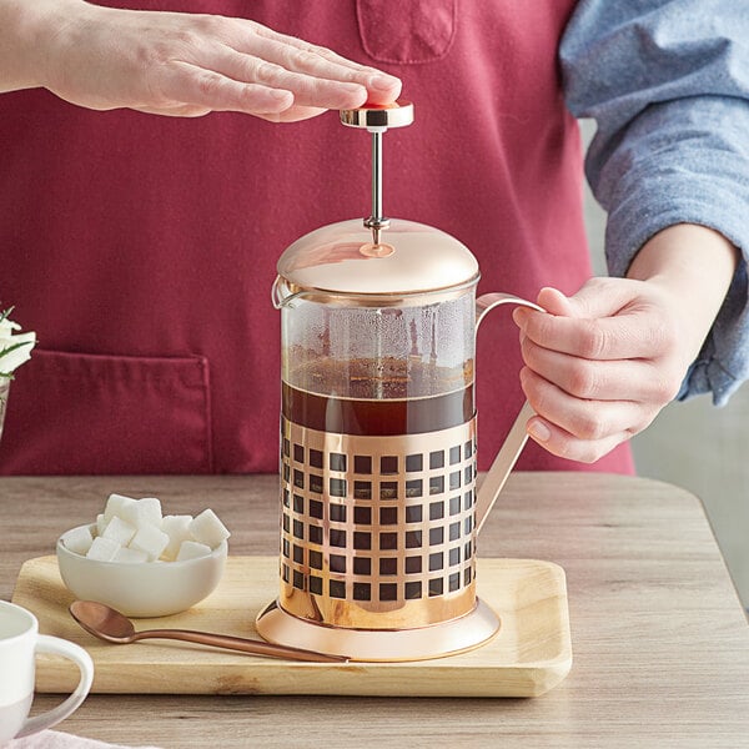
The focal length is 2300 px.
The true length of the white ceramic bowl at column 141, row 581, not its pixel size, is 8 centimetres.
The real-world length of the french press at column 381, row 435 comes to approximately 27 centimetres.
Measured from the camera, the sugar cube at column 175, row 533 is 121 centimetres away.
